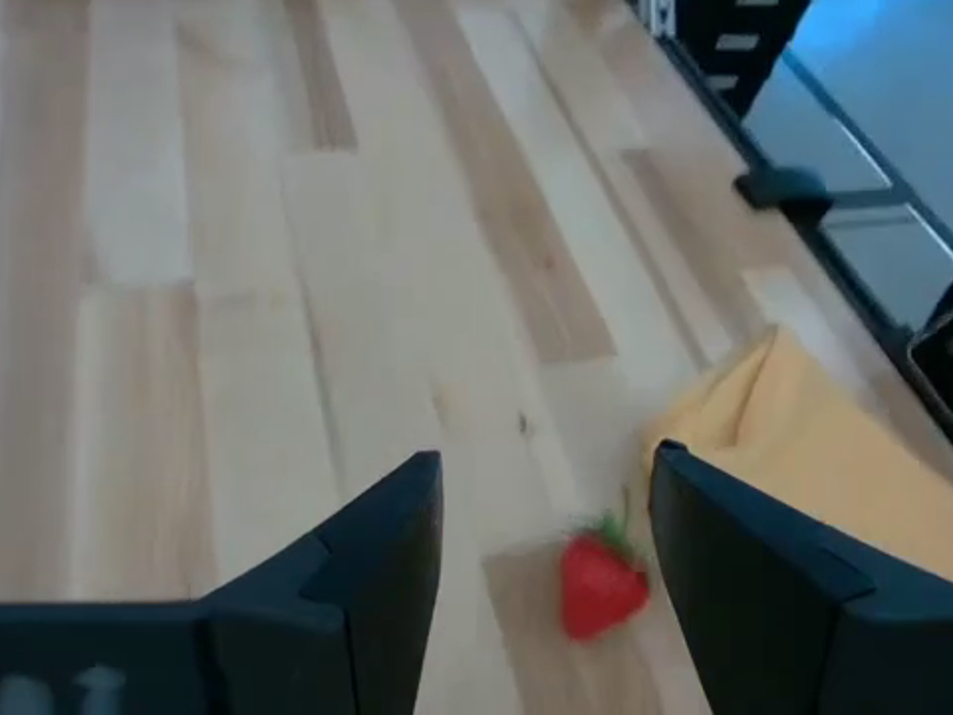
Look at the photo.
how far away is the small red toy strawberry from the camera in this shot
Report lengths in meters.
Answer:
~0.207 m
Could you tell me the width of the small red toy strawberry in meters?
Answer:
~0.027 m
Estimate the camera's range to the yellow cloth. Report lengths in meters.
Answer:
~0.255 m
